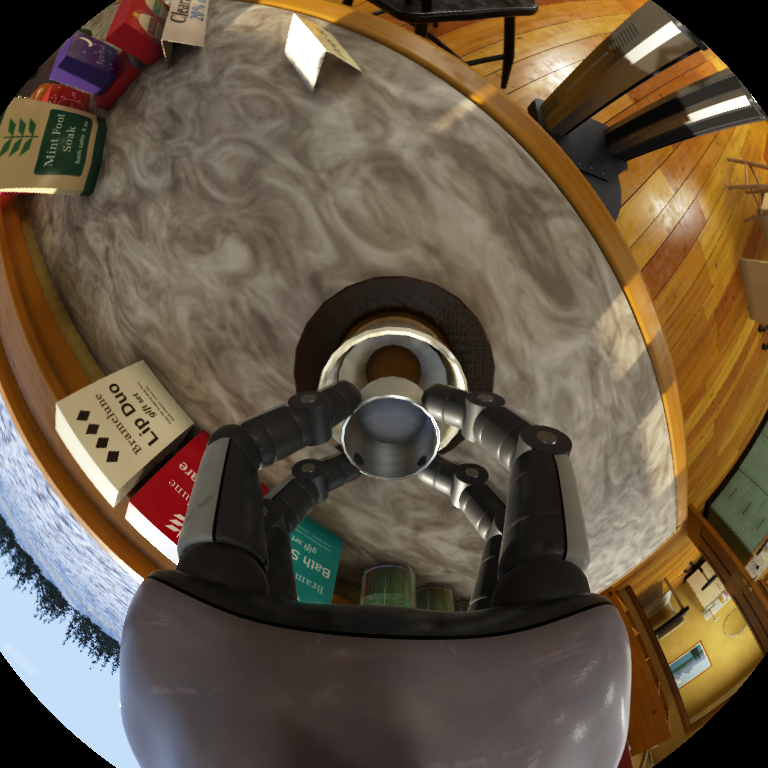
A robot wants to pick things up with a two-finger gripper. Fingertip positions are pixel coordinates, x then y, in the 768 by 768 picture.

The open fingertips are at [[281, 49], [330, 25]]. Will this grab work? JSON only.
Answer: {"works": true}

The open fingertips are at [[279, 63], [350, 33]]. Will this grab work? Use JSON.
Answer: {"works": true}

